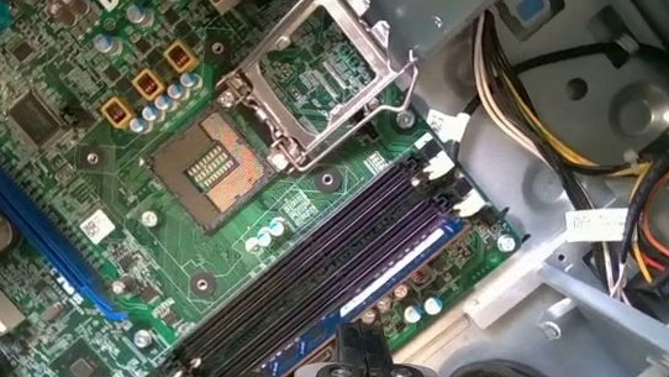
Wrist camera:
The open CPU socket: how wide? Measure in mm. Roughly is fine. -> 40
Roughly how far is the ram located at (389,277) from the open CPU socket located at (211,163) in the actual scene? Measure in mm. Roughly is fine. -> 92
